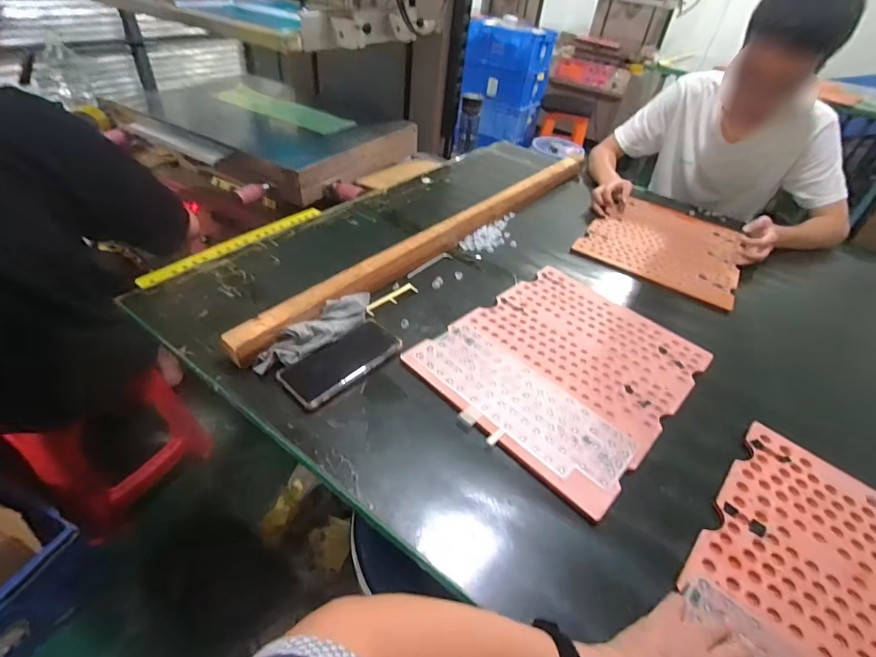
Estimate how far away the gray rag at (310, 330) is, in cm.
62.1
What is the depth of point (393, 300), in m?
0.724
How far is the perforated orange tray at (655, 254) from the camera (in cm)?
97.6
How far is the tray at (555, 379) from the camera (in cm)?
64.7
